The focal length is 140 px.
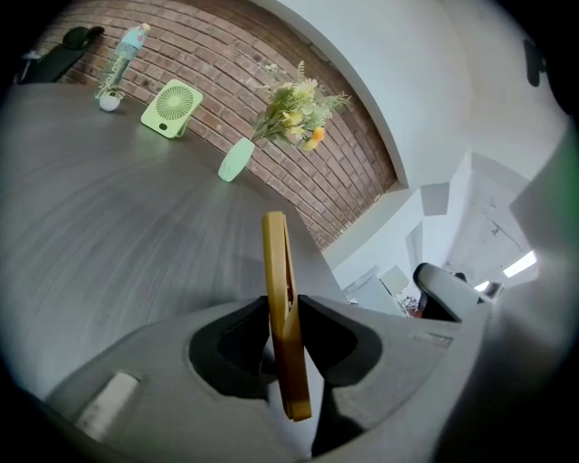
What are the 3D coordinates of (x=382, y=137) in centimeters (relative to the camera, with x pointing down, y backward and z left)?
(-53.7, -61.2, -55.0)

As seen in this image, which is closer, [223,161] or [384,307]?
[223,161]

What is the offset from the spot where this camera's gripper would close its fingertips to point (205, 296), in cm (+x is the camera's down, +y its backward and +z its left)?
(1.4, -0.8, 9.1)

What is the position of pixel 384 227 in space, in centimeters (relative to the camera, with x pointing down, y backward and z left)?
(-1.6, -83.6, -67.8)

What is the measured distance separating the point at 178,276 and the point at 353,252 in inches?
39.27

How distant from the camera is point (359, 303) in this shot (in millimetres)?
1402

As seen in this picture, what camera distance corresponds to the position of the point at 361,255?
952mm

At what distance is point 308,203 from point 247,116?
567mm

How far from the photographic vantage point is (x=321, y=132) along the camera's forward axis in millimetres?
298

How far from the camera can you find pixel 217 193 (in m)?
0.276

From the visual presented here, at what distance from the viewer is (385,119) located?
479 millimetres

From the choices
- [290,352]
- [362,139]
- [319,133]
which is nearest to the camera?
[290,352]

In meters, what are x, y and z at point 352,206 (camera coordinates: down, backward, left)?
(-0.166, -0.920, -0.464)

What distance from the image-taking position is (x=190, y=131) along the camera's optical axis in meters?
0.444

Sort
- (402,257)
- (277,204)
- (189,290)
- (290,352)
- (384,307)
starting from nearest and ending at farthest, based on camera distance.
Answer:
(290,352), (189,290), (277,204), (384,307), (402,257)

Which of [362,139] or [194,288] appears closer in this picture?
[194,288]

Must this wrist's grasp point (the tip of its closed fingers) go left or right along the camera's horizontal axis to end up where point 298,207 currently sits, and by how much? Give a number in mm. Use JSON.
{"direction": "right", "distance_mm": 55}

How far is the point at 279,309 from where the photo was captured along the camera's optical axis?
0.297 feet

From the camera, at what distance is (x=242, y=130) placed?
51.8cm

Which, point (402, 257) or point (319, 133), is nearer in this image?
point (319, 133)

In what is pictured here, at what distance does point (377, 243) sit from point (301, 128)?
38.49 inches

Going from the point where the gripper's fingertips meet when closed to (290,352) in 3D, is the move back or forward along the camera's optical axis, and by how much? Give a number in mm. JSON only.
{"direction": "back", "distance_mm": 30}

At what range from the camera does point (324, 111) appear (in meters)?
0.261

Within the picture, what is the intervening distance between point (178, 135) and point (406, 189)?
4.202 ft

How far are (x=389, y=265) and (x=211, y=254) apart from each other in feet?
7.446

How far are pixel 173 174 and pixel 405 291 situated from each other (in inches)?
94.88

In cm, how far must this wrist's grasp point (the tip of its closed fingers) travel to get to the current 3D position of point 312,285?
18.8
